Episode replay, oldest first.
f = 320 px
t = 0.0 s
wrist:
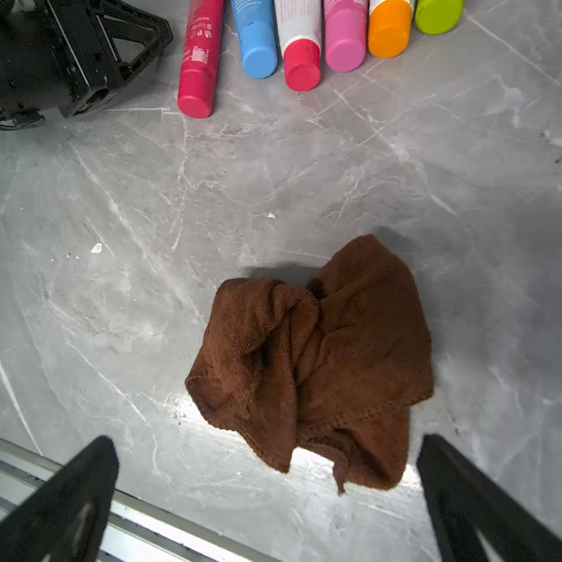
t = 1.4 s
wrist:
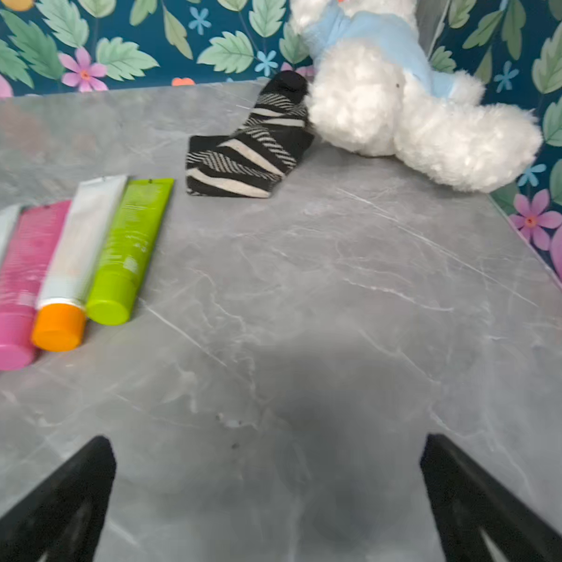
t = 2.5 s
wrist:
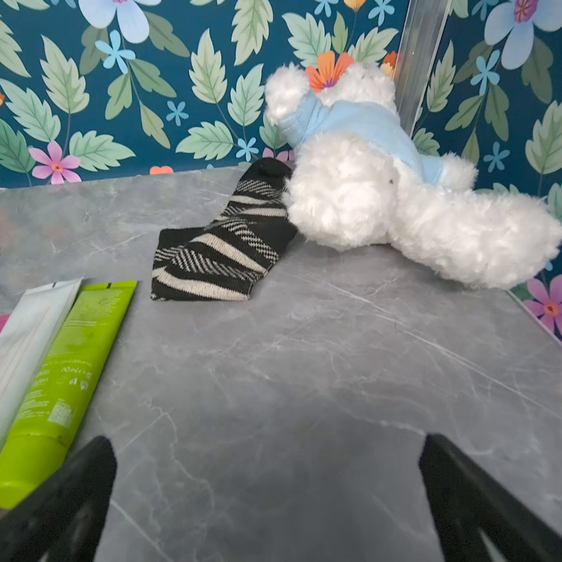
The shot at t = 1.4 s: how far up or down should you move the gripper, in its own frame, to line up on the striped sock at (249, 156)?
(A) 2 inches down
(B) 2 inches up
B
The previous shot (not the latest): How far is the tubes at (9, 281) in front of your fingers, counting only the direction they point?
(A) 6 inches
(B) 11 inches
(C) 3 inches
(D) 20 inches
A
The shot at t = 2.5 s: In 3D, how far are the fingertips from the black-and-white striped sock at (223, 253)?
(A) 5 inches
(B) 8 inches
B
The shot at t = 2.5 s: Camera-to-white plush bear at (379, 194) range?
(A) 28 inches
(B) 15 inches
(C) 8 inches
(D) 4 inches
C
